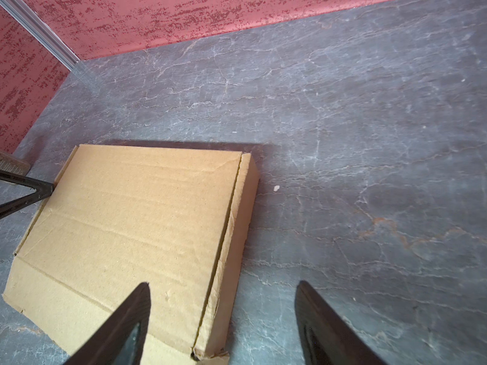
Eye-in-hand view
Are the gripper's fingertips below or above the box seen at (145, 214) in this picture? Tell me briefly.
In the picture, the gripper's fingertips are below the box seen at (145, 214).
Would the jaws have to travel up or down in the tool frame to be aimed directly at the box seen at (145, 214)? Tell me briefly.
Move the gripper down.
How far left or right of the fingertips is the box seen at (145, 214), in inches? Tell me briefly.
3.0 in left, approximately.
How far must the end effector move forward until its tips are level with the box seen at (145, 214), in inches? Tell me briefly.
Roughly 4.6 in.
